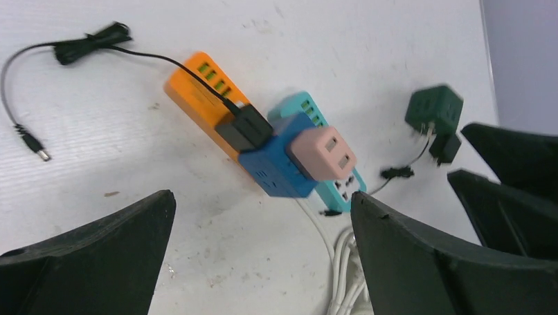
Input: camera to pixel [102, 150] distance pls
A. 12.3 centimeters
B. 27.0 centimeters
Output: B.
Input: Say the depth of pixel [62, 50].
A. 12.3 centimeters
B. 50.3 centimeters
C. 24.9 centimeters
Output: C.
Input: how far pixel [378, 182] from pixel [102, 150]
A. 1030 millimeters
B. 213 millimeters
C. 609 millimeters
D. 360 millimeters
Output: D.
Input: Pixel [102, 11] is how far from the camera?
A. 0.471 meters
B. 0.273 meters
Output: B.
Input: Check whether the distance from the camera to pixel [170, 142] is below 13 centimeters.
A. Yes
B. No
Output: B.
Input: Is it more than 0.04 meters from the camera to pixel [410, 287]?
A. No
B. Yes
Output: B.
